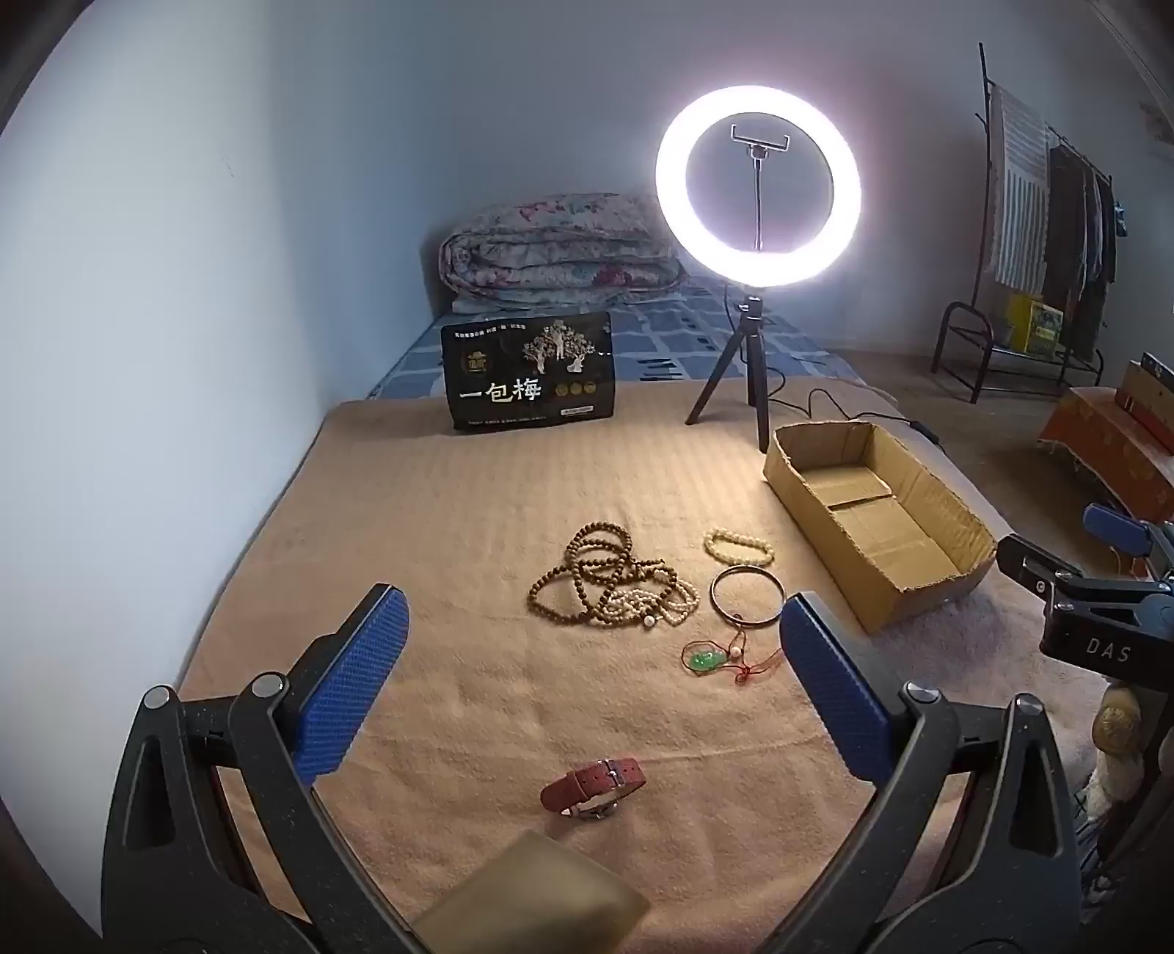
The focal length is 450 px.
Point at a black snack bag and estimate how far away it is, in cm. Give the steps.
Pixel: (529, 370)
Endpoints: (445, 379), (614, 363)
Size in the image = √((614 - 445)² + (379 - 363)²) = 170 px
Real size ≈ 23.7 cm
Depth = focal length × real size / size in the image = 450 × 23.7 / 170 = 62.7 cm
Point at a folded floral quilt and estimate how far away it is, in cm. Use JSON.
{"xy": [560, 249], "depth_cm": 117.2}
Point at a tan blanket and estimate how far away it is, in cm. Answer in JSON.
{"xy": [469, 514], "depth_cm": 48.3}
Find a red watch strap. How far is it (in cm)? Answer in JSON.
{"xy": [593, 787], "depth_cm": 20.5}
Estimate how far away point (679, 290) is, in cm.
140.8
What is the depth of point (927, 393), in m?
1.48
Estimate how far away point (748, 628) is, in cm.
34.7
